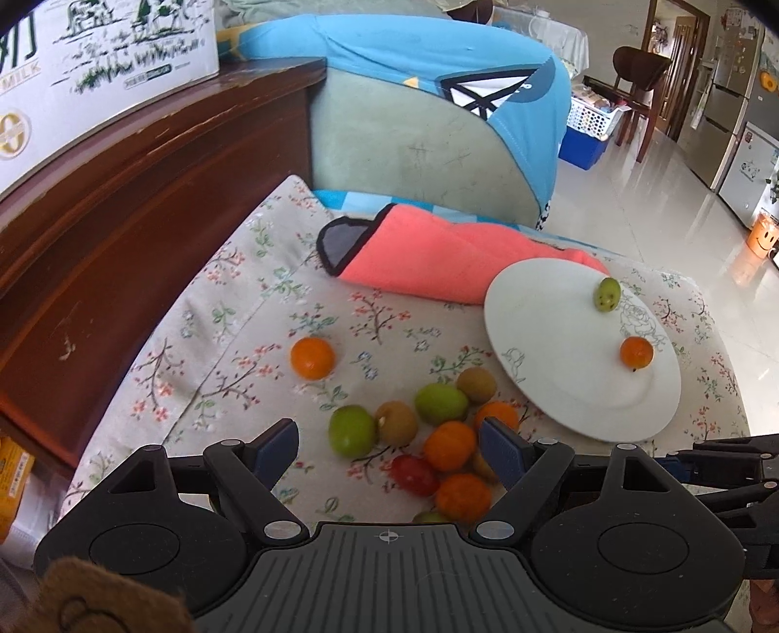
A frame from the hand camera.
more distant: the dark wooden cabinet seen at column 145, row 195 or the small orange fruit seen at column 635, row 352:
The small orange fruit
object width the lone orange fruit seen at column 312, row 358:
3 cm
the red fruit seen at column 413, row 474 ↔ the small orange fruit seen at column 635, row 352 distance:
22 cm
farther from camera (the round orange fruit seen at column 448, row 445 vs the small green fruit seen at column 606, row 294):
The small green fruit
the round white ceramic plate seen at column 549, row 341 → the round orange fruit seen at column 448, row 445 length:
15 cm
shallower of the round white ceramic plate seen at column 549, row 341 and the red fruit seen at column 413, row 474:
The red fruit
